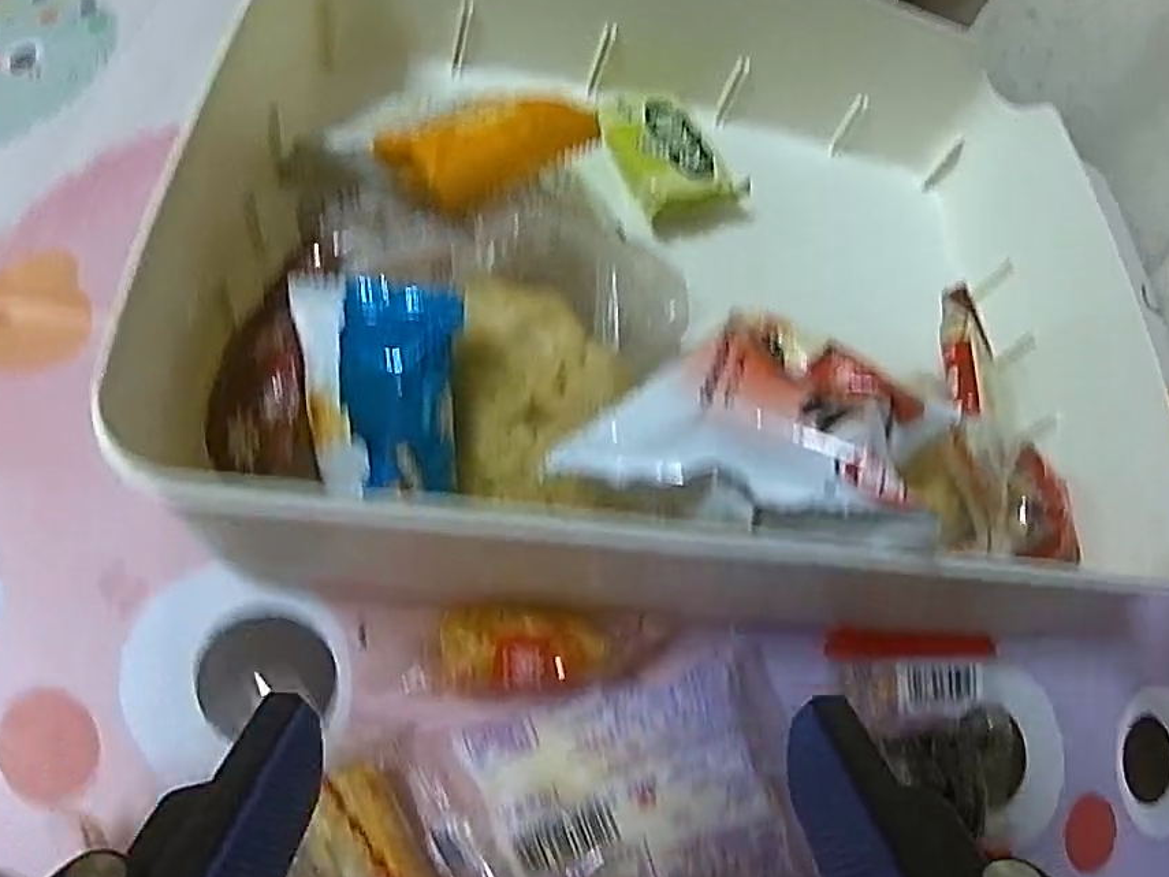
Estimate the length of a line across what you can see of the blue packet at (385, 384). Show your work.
Real size: about 2.8 cm
Edges: (339, 382), (451, 387)
Apparent size = sqrt((451 - 339)^2 + (387 - 382)^2) = 112 px
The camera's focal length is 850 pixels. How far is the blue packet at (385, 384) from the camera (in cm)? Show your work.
Depth = focal length * real size / apparent size = 850 * 2.8 / 112 = 21.2 cm
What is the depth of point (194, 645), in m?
0.224
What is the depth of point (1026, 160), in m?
0.303
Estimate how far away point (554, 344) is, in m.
0.212
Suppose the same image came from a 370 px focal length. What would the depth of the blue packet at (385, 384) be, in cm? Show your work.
Depth = focal length * real size / apparent size = 370 * 2.8 / 112 = 9.2 cm
